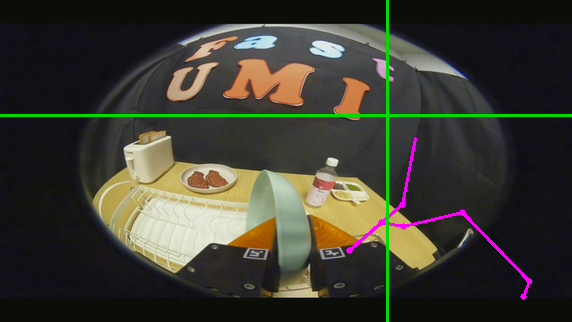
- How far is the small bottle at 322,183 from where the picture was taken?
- about 40.6 cm
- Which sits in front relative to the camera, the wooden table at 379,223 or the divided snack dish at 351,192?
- the wooden table
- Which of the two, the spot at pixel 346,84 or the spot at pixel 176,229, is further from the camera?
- the spot at pixel 346,84
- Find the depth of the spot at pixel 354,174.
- about 75.4 cm
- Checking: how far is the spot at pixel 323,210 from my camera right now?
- about 43.4 cm
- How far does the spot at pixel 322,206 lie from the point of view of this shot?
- about 45.4 cm
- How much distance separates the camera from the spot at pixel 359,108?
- about 60.1 cm
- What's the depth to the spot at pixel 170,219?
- about 24.4 cm
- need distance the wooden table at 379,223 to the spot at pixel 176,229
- about 59.4 cm
